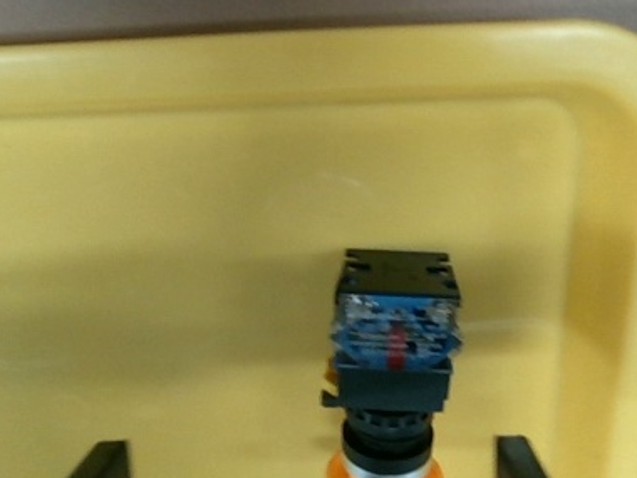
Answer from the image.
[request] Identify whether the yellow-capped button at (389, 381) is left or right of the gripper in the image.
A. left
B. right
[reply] B. right
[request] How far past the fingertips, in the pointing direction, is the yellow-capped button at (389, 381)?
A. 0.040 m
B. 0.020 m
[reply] B. 0.020 m
